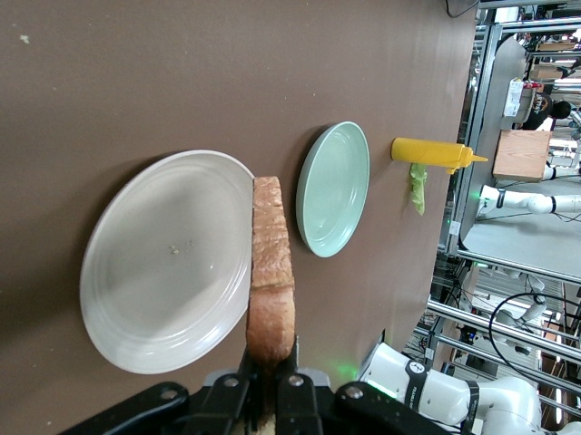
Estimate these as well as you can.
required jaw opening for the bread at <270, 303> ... 17 millimetres
